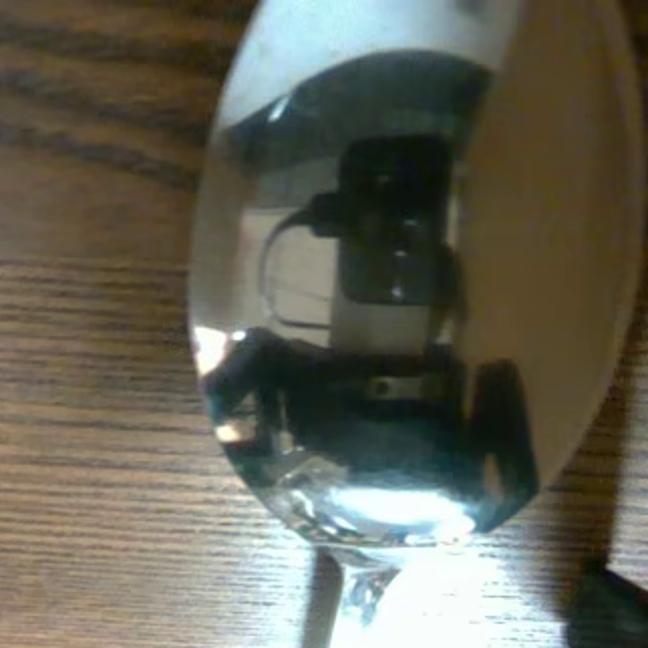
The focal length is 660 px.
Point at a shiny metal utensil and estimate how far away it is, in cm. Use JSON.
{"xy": [417, 230], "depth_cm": 5.9}
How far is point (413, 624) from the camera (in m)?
0.10
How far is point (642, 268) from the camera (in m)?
0.07
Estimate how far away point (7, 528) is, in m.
0.09
